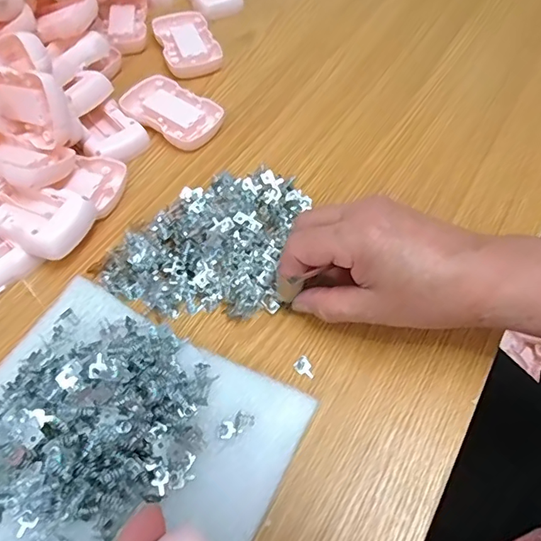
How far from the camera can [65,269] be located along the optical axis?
1.151ft

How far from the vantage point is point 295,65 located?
49.4 cm

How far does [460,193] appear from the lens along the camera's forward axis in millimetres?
403

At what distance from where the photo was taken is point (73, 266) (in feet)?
1.153

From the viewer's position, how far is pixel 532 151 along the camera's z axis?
0.429 m

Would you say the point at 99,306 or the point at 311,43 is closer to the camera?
the point at 99,306

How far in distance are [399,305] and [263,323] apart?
0.100 metres

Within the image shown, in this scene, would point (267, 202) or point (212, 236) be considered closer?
point (212, 236)

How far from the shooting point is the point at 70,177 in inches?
14.77

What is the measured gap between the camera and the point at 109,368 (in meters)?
0.279

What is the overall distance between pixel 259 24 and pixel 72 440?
0.457 m

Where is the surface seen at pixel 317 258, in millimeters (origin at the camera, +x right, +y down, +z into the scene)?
(29, -7, 288)

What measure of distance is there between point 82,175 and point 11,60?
0.363 ft

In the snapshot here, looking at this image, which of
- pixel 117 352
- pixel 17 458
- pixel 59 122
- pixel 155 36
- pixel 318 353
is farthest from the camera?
pixel 155 36

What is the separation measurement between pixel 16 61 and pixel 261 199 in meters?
0.222

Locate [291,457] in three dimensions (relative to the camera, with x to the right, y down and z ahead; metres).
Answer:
(0.012, 0.110, 0.284)

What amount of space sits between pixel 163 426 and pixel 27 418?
7.5cm

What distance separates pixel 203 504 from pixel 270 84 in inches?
15.02

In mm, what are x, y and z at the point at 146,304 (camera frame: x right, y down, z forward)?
(-87, 23, 335)

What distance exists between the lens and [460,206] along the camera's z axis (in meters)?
0.396

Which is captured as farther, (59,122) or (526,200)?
(526,200)

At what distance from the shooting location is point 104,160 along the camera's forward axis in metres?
0.387

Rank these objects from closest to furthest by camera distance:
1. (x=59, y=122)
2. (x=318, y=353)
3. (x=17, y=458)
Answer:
(x=17, y=458) → (x=318, y=353) → (x=59, y=122)
